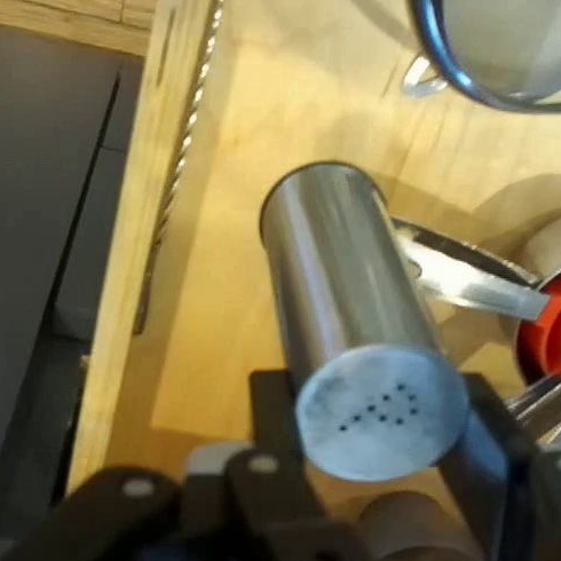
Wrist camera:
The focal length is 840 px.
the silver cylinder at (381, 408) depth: 16cm
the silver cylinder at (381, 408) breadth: 3cm
